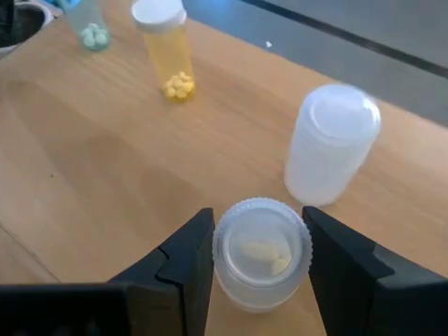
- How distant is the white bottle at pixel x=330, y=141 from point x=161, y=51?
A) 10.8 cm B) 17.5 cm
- A
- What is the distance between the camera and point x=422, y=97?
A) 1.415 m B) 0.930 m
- A
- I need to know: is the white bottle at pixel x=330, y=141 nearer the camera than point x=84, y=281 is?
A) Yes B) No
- A
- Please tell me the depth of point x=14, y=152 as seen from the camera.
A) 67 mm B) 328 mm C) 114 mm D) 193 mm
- D
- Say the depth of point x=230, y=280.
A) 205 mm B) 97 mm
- B
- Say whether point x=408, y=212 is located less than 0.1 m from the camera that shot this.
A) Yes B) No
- B
